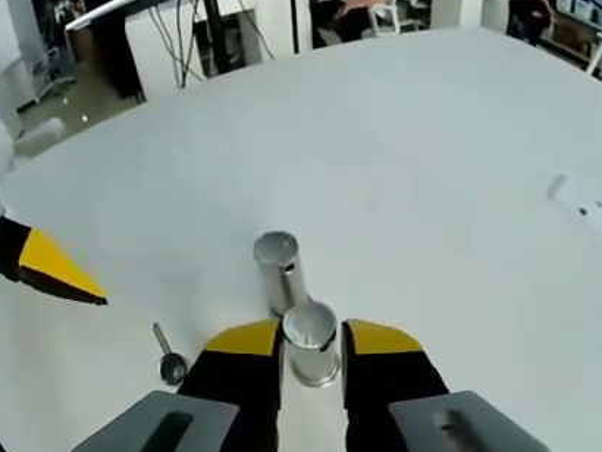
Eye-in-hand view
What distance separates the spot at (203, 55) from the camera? Roughly 182.5cm.
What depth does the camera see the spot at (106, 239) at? Roughly 22.8cm.
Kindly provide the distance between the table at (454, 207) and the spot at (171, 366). Roughly 22.0cm.
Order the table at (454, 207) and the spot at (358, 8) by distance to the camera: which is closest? The table at (454, 207).
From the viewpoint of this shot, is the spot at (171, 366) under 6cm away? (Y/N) N.
